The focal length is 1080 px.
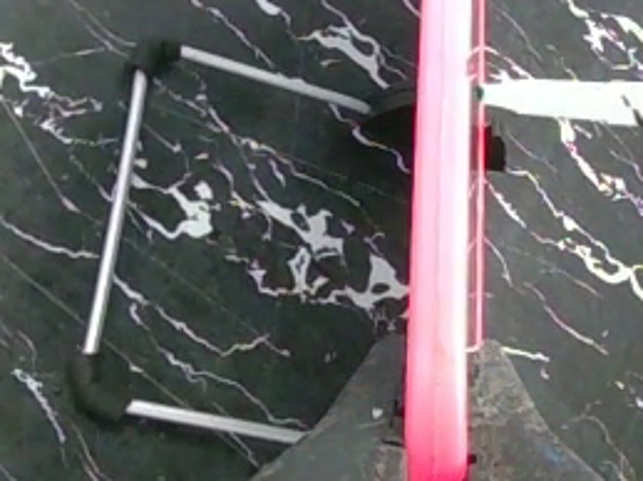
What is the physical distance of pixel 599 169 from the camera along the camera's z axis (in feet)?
1.79

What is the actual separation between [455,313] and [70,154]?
0.31 metres

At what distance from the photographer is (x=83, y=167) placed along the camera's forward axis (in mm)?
399

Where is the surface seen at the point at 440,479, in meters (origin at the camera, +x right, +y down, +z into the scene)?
(0.012, 0.023, 0.103)

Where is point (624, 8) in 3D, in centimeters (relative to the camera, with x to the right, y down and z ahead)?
(18.3, -14.0, 62.7)

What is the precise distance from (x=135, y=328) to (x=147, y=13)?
137 millimetres

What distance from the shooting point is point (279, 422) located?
0.40 meters

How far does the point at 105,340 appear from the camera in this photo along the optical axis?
0.38 m

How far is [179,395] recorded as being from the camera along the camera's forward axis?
0.38 metres

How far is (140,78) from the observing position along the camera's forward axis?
1.396ft

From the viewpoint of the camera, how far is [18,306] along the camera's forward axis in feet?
1.20

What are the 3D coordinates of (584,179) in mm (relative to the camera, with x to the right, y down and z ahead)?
(136, -31, 540)

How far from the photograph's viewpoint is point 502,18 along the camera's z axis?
22.03 inches

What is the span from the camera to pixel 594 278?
0.51 metres
